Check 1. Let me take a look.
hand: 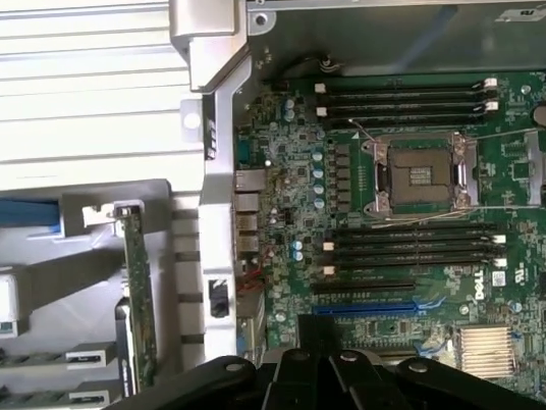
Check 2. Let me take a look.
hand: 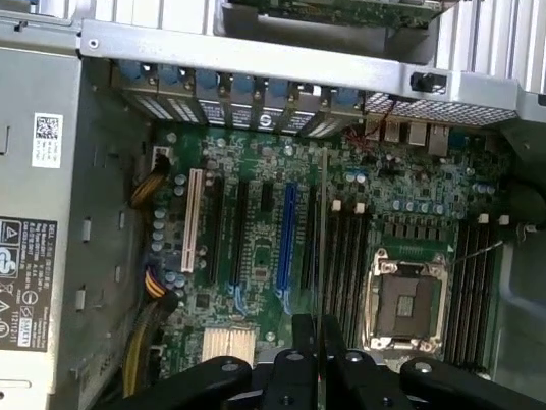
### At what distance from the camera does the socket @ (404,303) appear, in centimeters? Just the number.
36.4

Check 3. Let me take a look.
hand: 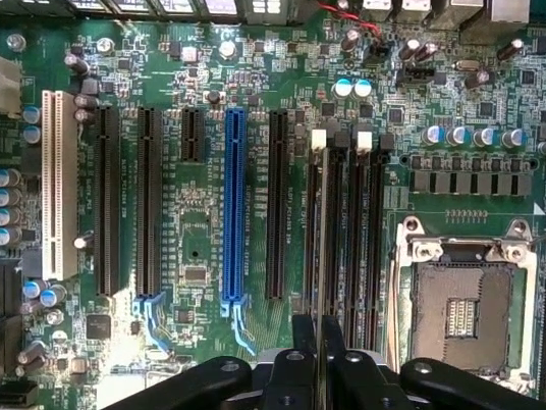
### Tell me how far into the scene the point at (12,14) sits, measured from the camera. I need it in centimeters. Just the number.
19.3

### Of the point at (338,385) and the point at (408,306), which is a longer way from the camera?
point at (408,306)

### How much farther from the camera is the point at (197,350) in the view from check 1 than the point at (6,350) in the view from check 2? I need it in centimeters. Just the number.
18.8

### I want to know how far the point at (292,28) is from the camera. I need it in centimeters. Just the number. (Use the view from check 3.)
19.5

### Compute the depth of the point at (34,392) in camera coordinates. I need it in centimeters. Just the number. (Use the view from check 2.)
19.9

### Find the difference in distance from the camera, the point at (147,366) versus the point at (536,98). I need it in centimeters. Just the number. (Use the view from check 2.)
4.6

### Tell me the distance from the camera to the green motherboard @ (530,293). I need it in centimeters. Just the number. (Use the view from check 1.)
35.0

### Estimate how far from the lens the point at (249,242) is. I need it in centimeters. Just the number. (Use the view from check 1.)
34.5

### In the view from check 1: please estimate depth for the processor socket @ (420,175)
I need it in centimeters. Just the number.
35.3

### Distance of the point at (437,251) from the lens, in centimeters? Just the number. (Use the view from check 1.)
35.2

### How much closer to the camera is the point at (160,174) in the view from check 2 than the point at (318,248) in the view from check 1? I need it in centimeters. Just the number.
7.8

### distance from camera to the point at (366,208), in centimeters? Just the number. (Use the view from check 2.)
34.9

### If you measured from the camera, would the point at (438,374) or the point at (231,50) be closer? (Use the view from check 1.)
point at (438,374)

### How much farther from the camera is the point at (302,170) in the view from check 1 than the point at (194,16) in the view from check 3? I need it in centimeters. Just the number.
16.7

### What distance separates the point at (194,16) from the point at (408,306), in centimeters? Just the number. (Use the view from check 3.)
17.6

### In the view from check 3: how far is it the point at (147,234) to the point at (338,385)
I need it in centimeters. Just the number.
12.5

